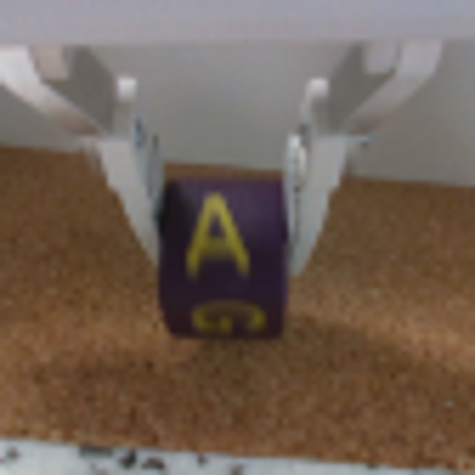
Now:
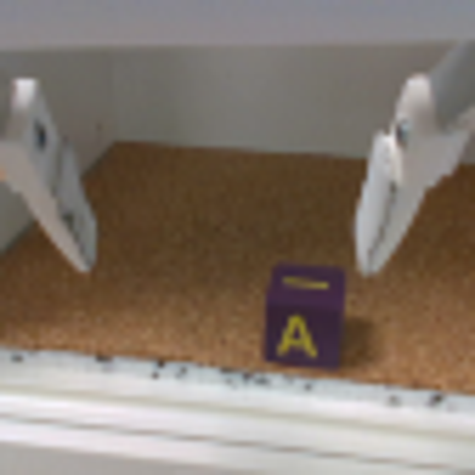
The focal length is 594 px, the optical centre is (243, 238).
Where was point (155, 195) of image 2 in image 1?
[17, 198]
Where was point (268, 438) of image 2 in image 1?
out of view
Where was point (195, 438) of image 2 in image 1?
out of view
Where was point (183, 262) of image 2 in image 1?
[42, 280]
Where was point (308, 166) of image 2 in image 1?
[226, 176]
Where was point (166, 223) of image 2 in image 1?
[26, 230]
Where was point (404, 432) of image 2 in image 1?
out of view
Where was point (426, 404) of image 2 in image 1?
out of view
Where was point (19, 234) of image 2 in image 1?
out of view
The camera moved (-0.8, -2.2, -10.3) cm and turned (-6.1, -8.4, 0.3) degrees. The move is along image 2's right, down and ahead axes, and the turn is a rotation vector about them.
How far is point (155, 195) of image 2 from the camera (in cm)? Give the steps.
Match in image 1: (17, 198)
Lens distortion: small
With the camera's turn undone = (17, 198) rotated by (6.1, 8.4, -0.3) degrees = (110, 138)
Parallax in y = 138 − 195 = -57 px
Pixels from centre = 138 − 238 = -100 px
Depth = (focal length × move down − pixels from centre × move ahead) / parallax = (594 × (-2.2) − (-100) × (-10.3)) / (-57) = (-1306.8 − 1030) / (-57) = -2336.8 / (-57) = 41.0 cm
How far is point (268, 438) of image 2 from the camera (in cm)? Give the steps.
Match in image 1: out of view, so can't triangulate
Depth ≈ 23.8 cm
